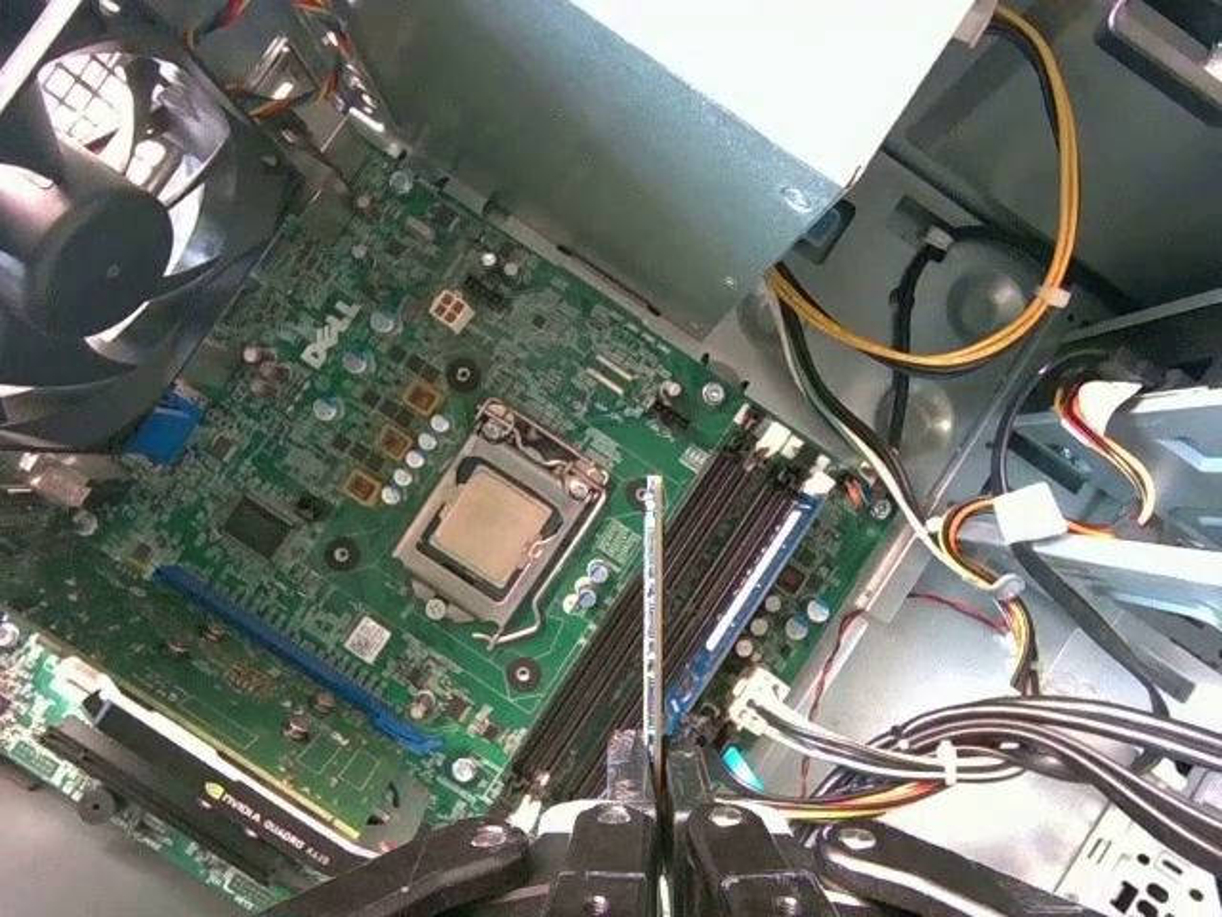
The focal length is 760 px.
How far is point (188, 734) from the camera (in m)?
0.189
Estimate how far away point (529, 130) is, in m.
0.189
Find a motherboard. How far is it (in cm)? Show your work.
Location: (340, 593)
Endpoints: (182, 826), (648, 331)
Size in the image = sqrt((648 - 182)^2 + (826 - 331)^2) = 680 px
True size: about 22.9 cm
Depth = focal length * true size / size in the image = 760 * 22.9 / 680 = 25.6 cm
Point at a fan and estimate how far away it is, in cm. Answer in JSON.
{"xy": [121, 272], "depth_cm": 16.7}
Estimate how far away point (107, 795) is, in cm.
24.9
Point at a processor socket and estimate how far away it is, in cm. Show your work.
Location: (510, 507)
Endpoints: (449, 611), (555, 438)
Size in the image = sqrt((555 - 449)^2 + (611 - 438)^2) = 203 px
True size: about 7.0 cm
Depth = focal length * true size / size in the image = 760 * 7.0 / 203 = 26.2 cm
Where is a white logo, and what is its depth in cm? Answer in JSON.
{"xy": [316, 352], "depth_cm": 26.1}
